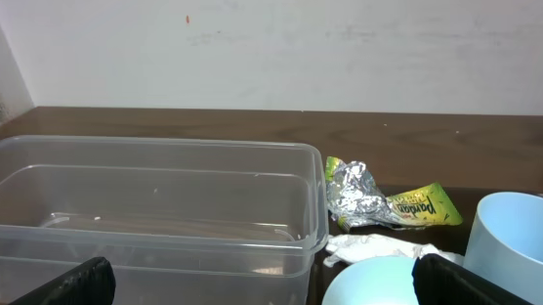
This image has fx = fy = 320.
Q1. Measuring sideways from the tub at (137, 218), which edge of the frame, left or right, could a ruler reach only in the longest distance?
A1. right

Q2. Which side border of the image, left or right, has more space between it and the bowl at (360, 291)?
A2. left

